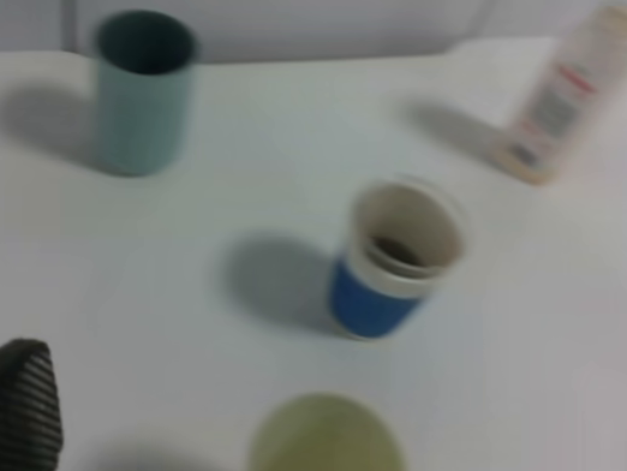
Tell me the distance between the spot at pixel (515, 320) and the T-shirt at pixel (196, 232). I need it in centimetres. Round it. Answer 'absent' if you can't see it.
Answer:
absent
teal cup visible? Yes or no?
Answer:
Yes.
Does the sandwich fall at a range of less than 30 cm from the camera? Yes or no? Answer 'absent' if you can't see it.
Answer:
absent
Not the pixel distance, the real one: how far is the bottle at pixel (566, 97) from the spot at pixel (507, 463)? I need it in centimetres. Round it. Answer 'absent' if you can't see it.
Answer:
27 cm.
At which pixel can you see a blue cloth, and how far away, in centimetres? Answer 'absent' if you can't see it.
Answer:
absent
